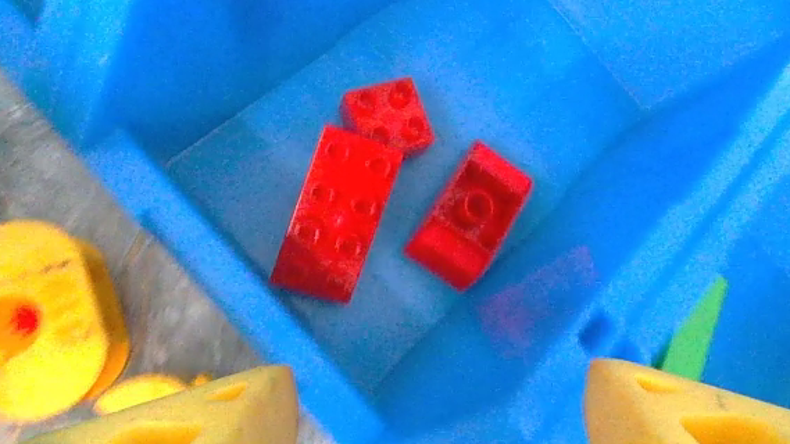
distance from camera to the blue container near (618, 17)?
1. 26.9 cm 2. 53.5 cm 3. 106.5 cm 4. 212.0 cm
1
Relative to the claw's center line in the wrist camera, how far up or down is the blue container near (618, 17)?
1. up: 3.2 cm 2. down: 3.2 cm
1
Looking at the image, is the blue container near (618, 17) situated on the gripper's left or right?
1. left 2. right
2
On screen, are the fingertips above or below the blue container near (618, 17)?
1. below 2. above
1
